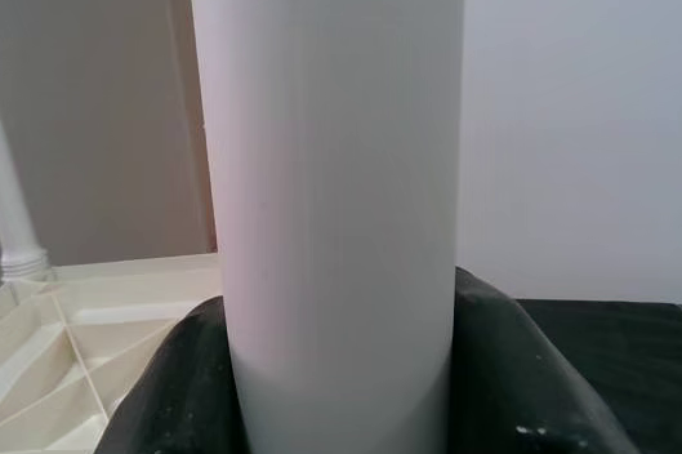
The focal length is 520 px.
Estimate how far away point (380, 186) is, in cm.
5.9
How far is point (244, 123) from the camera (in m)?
0.060
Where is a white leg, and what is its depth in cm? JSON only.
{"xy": [330, 54], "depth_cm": 5.6}
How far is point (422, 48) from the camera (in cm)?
5.8
